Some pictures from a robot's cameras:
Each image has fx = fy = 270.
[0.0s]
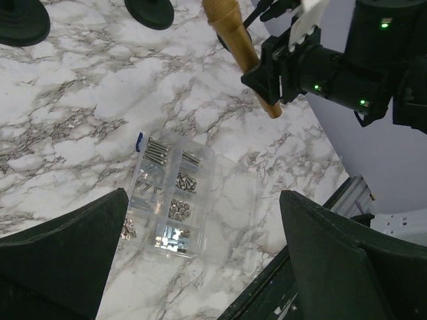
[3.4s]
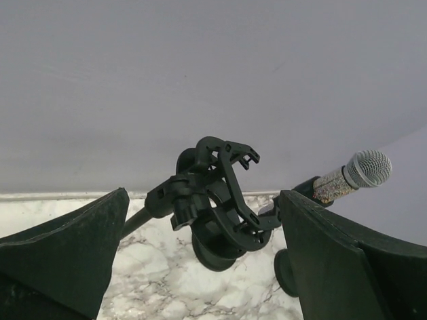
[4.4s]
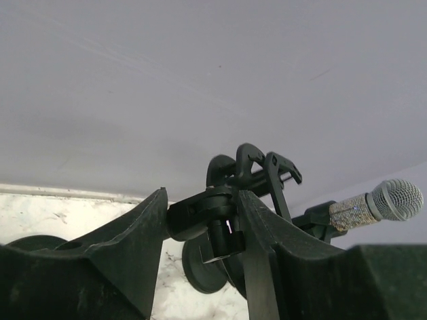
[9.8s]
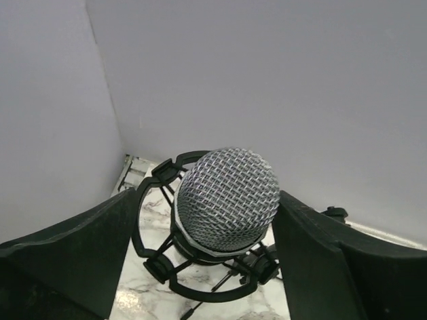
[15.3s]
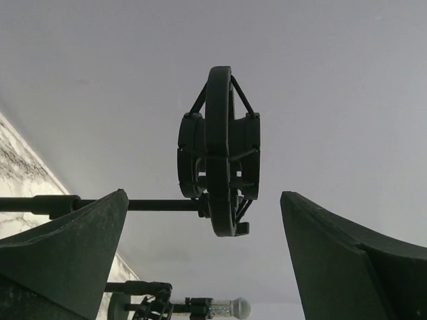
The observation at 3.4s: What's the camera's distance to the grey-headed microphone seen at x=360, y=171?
Approximately 13.3 in
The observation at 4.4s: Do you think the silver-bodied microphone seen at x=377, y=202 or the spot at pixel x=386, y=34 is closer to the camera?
The spot at pixel x=386, y=34
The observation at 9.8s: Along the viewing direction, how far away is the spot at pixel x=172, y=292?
Approximately 16.2 in
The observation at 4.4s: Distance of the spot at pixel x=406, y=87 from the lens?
Approximately 12.0 in
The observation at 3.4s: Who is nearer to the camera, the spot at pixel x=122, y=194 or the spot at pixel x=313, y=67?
The spot at pixel x=122, y=194
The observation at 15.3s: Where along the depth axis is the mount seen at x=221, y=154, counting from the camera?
Approximately 4.9 in
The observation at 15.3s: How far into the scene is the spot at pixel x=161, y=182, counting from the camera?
Approximately 18.3 in
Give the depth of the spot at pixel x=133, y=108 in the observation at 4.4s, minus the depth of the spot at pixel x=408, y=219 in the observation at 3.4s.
-15.6 in
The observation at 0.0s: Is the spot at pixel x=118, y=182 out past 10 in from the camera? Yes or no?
Yes
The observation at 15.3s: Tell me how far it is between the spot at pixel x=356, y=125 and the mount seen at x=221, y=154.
Approximately 11.6 in
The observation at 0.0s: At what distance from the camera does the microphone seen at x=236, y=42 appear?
Approximately 15.3 in
